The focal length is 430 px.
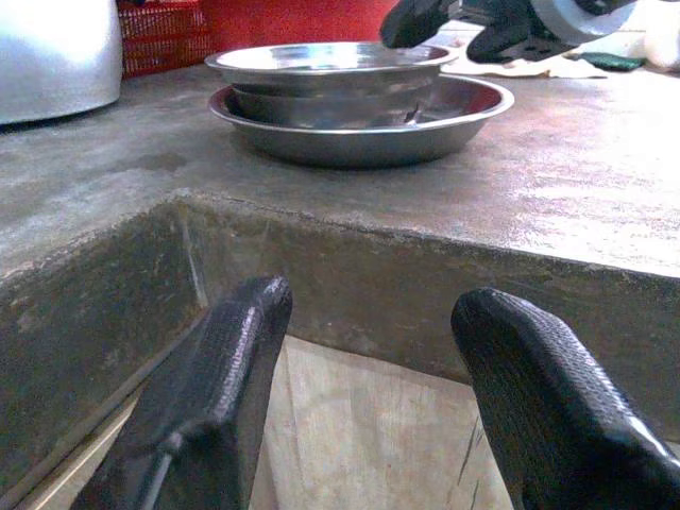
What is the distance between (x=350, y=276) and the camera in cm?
20.1

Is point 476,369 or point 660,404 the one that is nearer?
point 476,369

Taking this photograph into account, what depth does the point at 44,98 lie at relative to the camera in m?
0.339

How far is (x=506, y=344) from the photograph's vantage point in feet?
0.258

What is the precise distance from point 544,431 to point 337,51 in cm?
33.3

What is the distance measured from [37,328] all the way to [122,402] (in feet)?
0.226

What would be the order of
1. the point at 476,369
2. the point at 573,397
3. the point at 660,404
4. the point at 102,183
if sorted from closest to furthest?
the point at 573,397, the point at 476,369, the point at 660,404, the point at 102,183

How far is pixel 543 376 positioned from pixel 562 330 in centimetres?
1.3

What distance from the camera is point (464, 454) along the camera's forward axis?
263 millimetres

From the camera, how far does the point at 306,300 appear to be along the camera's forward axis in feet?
0.727

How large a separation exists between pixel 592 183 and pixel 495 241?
89 mm

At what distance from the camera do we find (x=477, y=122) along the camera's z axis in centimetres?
23.1

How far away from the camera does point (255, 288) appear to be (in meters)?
0.091

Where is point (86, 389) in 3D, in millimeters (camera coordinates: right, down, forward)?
(-117, 62, 196)

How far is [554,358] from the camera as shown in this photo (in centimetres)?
6.8

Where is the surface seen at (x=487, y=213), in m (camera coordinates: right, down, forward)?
(0.064, -0.018, 0.193)

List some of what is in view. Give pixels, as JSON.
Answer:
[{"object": "stacked bowl", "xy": [329, 67]}]

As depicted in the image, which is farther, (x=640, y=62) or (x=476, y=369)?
(x=640, y=62)
